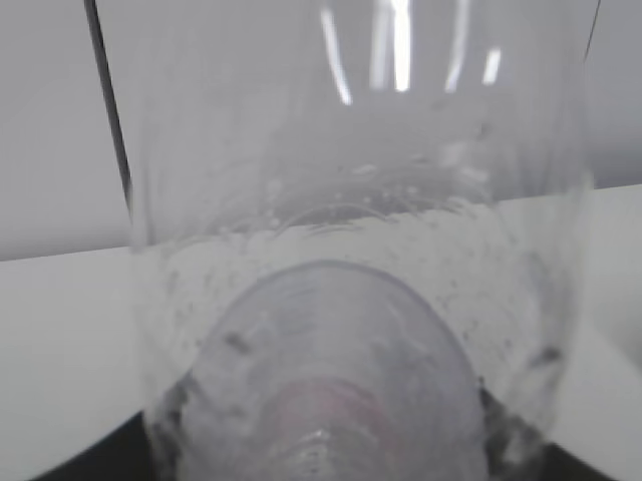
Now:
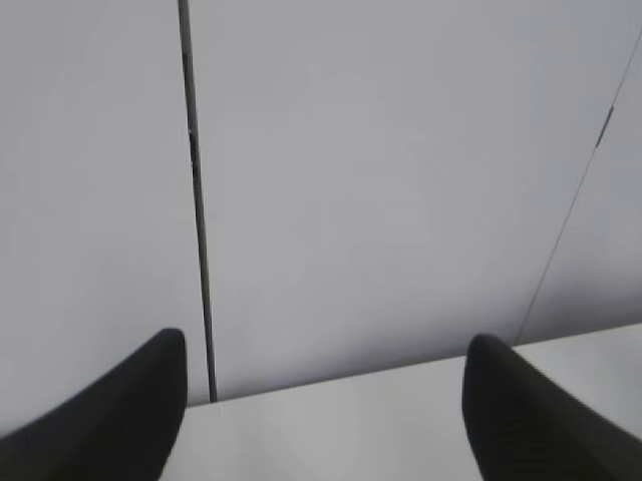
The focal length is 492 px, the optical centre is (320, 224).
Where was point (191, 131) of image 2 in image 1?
out of view
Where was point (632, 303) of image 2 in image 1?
out of view
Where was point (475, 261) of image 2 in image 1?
[475, 76]
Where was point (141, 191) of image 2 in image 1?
out of view
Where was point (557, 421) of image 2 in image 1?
on the gripper
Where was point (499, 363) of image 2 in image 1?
on the gripper
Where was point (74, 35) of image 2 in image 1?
out of view
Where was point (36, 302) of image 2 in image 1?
out of view
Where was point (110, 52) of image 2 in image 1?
out of view
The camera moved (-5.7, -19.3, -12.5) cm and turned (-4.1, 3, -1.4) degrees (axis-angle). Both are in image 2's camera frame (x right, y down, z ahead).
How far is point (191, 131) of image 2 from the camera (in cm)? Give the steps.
In image 1: out of view, so can't triangulate
Depth ≈ 34.8 cm
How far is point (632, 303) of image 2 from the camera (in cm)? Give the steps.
In image 1: out of view, so can't triangulate
Depth ≈ 71.9 cm
